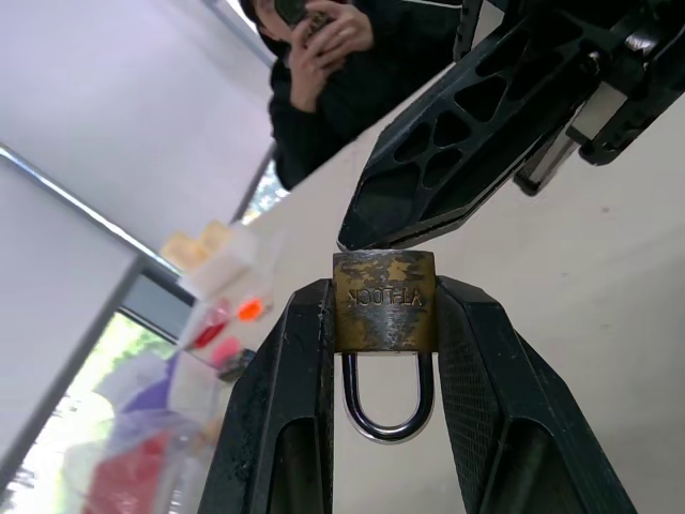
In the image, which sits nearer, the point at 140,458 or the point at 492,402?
the point at 492,402

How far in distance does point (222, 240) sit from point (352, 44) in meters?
0.441

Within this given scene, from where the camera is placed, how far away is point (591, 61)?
95 mm

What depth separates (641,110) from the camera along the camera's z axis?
97 mm

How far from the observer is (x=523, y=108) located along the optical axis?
0.095m

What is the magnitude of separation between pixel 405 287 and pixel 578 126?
6.3 centimetres

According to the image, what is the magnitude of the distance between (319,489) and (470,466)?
0.083 feet

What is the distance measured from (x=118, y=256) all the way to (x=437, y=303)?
1089 mm

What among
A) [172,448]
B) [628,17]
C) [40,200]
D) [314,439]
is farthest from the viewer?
[40,200]

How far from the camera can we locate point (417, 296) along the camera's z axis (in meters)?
0.095

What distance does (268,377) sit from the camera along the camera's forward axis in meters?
0.066

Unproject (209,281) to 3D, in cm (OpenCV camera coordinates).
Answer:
(-23.2, 3.9, 73.7)

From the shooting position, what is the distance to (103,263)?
0.972 meters

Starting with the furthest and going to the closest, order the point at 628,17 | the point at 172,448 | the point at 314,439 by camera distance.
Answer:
the point at 172,448 → the point at 628,17 → the point at 314,439

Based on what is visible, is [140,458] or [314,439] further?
[140,458]

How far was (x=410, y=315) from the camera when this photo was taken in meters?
0.094

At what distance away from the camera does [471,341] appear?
69mm

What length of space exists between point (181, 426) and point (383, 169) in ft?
1.157

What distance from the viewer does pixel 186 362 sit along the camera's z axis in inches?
17.76

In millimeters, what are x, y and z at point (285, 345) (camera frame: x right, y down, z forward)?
(-9, 14, 69)

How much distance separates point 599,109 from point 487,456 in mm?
88

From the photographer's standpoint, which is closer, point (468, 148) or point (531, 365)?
point (531, 365)

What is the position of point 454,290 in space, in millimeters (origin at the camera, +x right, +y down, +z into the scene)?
(23, 7, 87)
